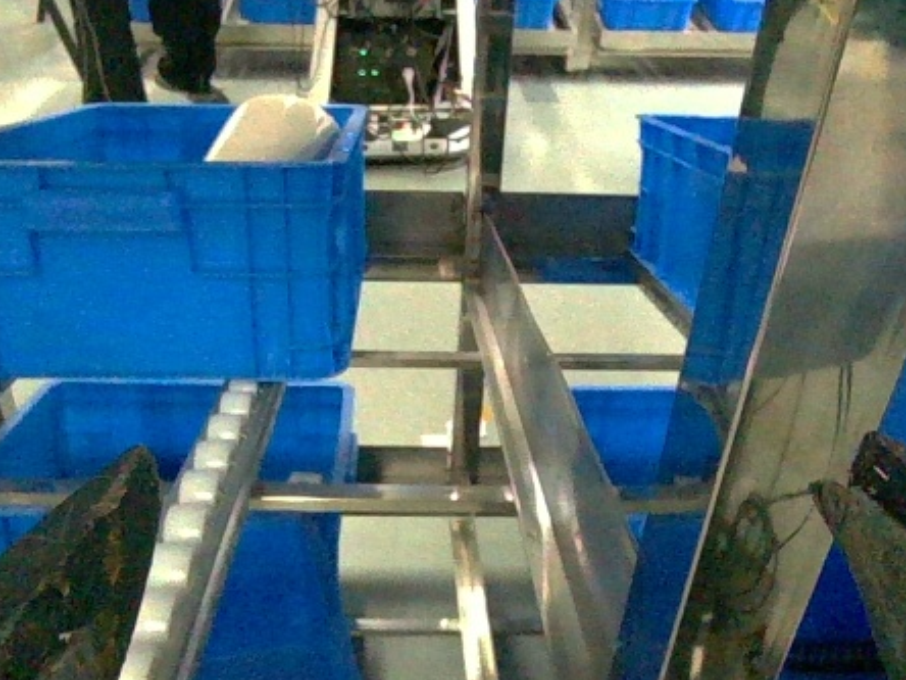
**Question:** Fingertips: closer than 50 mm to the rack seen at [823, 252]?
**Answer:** No

